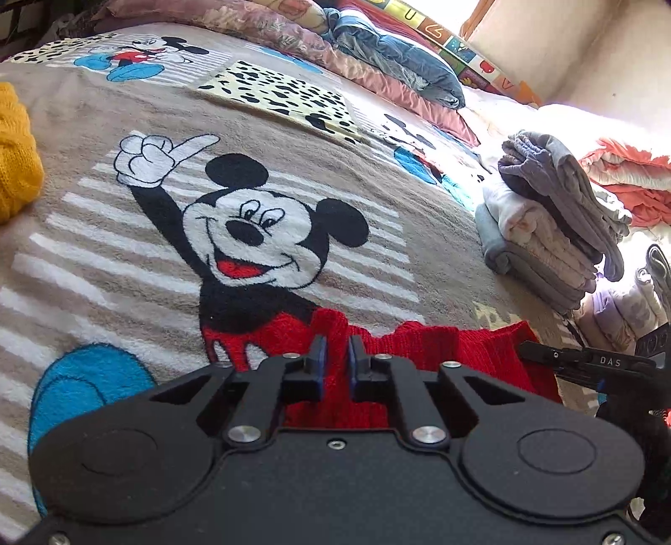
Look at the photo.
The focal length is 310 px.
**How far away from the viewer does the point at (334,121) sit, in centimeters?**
47.8

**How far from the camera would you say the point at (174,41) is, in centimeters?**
50.5

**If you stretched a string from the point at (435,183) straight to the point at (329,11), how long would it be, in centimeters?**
83.1

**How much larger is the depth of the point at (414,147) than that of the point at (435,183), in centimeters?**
9.6

